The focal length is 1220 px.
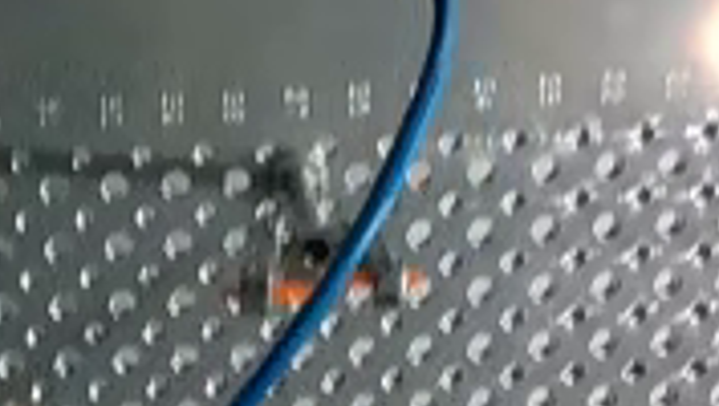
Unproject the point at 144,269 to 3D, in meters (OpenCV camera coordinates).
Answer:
(-0.071, 0.022, 0.401)

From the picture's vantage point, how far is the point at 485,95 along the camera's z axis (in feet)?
1.317

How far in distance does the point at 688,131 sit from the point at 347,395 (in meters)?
0.138

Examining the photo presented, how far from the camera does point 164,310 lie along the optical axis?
40.3cm

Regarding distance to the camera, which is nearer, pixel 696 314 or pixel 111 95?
pixel 111 95

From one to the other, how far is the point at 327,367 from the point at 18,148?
125 millimetres

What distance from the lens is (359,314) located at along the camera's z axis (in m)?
0.409

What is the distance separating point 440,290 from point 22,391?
0.145 m

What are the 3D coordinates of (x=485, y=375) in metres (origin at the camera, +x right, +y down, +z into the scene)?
(0.042, 0.058, 0.416)

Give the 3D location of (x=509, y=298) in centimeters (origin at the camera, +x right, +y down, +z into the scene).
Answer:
(5.0, 3.2, 41.2)

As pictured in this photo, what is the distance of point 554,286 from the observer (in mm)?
414

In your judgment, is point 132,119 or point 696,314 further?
point 696,314

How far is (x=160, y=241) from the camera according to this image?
0.399 m

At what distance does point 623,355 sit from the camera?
1.374 feet

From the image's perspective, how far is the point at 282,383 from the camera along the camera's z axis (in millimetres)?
411

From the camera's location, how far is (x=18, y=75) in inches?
15.22

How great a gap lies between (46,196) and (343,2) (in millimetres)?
114

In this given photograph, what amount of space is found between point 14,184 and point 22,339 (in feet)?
0.171

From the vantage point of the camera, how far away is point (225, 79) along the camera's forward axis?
39.3 centimetres

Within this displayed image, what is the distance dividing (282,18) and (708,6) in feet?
0.433
